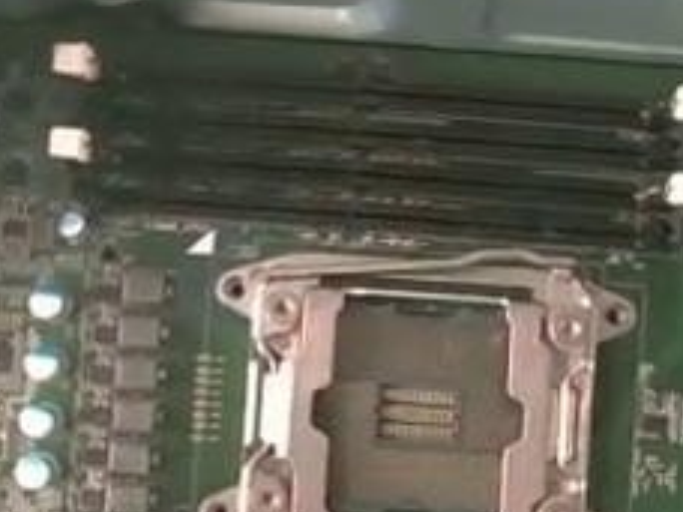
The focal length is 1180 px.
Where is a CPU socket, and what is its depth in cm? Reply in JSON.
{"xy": [420, 387], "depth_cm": 29.3}
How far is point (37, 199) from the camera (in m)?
0.298
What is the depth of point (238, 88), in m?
0.297
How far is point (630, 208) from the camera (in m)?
0.293
